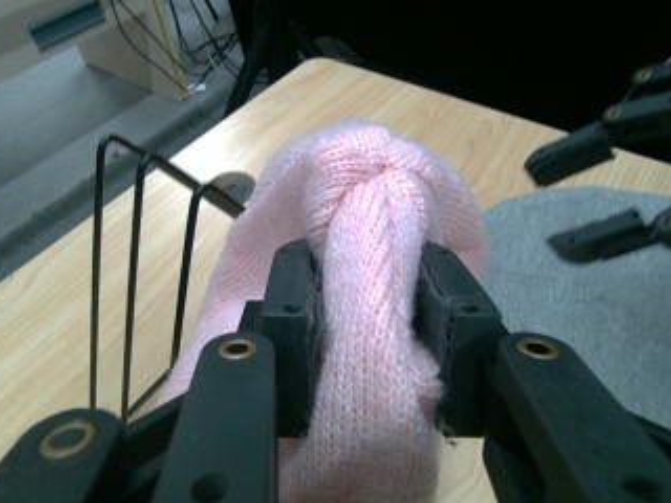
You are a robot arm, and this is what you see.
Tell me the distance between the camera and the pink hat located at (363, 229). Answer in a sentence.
The camera is separated from the pink hat located at (363, 229) by 9.4 centimetres.
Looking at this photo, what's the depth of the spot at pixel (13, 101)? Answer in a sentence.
The spot at pixel (13, 101) lies at roughly 160.4 centimetres from the camera.
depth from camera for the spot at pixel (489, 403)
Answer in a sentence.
The camera depth at the spot at pixel (489, 403) is 7.7 centimetres.
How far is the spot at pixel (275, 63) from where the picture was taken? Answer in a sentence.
The spot at pixel (275, 63) sits 137.7 centimetres from the camera.
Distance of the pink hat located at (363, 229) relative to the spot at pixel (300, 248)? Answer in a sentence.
The segment joining the spot at pixel (300, 248) and the pink hat located at (363, 229) has a length of 1.9 centimetres.
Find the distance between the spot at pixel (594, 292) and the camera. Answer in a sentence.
The spot at pixel (594, 292) sits 34.1 centimetres from the camera.
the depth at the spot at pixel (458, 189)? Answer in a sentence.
Looking through the camera, the spot at pixel (458, 189) is about 12.7 centimetres away.
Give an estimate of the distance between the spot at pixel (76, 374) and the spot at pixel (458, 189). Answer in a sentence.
The Euclidean distance from the spot at pixel (76, 374) to the spot at pixel (458, 189) measures 29.9 centimetres.
